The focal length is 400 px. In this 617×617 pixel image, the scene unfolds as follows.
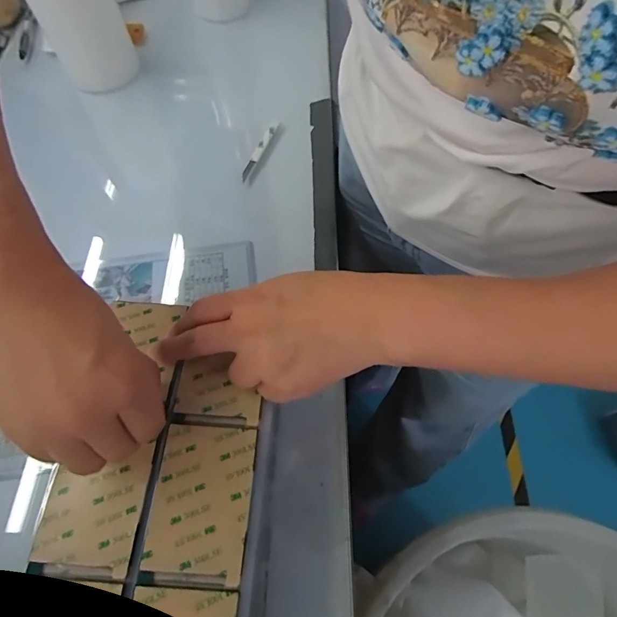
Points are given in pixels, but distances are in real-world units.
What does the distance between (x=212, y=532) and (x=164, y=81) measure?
0.747 meters

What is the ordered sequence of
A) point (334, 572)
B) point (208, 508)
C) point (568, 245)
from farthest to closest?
point (334, 572), point (568, 245), point (208, 508)

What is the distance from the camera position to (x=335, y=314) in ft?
0.807

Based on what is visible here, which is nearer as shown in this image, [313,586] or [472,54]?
[472,54]

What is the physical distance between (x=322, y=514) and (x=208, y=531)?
0.385 ft

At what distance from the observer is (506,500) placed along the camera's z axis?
1024 mm

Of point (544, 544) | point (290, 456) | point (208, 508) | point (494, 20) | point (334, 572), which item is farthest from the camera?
point (544, 544)

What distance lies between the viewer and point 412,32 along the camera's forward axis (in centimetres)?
15.9

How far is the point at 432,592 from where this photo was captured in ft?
2.026

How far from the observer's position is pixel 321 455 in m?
0.357

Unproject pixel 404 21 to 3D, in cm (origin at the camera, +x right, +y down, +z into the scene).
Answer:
(3.7, -11.2, 15.8)

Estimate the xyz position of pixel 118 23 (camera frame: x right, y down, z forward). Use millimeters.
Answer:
(-255, -382, 541)

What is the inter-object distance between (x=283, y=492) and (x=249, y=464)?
0.101 meters

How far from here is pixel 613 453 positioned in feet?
3.454

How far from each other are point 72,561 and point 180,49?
2.551 feet

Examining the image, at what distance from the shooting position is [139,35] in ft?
2.042

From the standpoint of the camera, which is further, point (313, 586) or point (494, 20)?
point (313, 586)

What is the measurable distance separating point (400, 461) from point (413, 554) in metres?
0.207

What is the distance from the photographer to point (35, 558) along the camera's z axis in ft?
0.793

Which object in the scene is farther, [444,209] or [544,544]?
[544,544]

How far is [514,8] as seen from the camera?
129 millimetres

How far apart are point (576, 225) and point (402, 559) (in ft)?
1.411

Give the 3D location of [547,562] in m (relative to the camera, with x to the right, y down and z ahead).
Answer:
(0.364, 0.387, 0.614)
